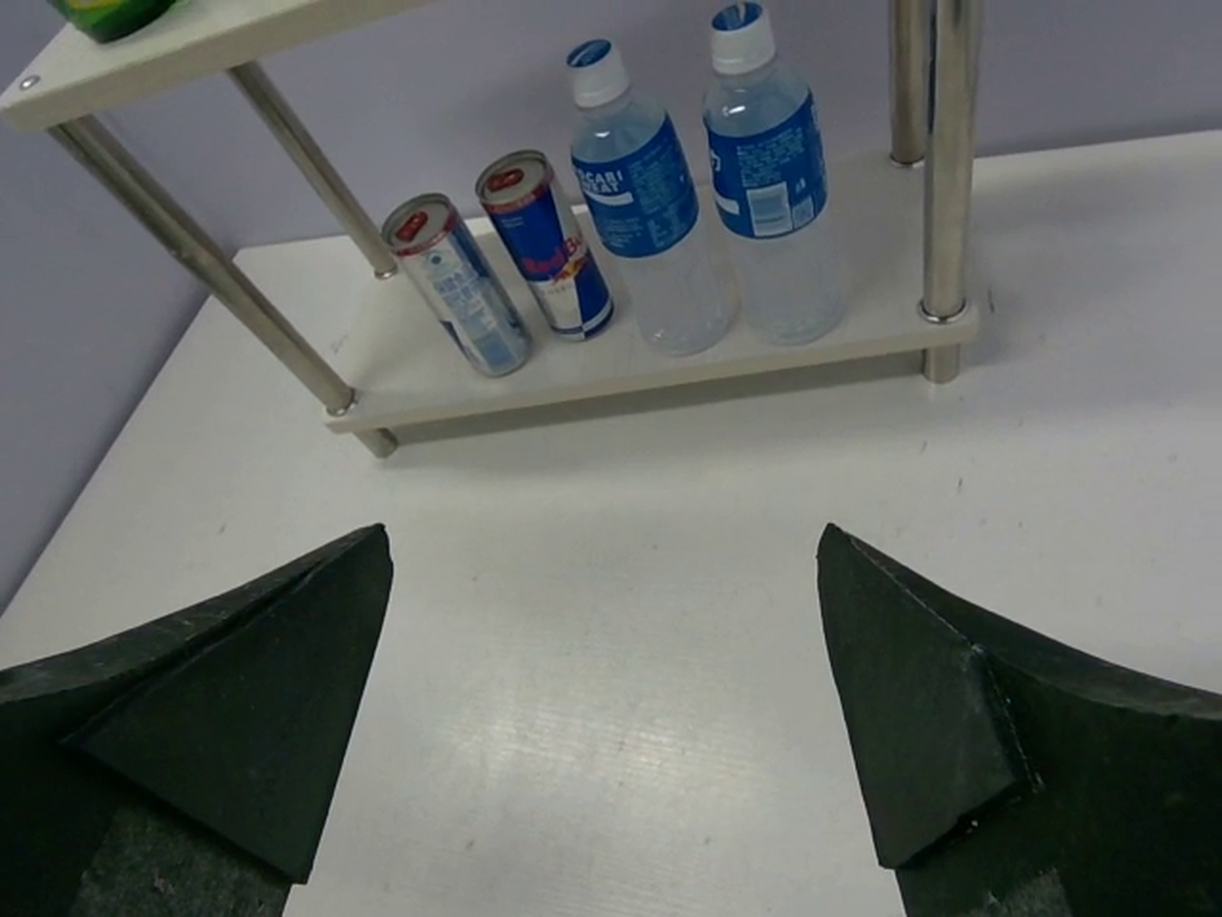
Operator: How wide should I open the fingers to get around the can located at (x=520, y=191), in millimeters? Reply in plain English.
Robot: Best guess: 47 mm.
